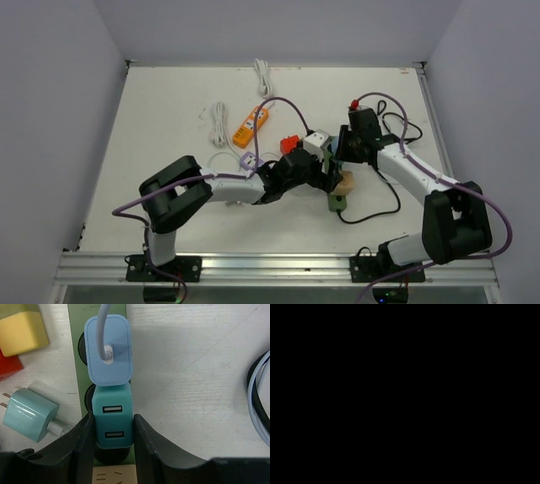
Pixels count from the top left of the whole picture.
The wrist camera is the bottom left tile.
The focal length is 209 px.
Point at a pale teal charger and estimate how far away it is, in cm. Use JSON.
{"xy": [31, 414], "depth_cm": 20.4}
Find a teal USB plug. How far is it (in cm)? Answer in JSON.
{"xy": [111, 409], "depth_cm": 12.7}
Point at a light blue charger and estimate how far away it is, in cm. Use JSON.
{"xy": [108, 351], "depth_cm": 11.5}
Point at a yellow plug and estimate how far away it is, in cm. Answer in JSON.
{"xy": [17, 324], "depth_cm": 18.0}
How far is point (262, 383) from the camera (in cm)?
18.5
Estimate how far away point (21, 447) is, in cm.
25.1
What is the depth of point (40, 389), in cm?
22.4
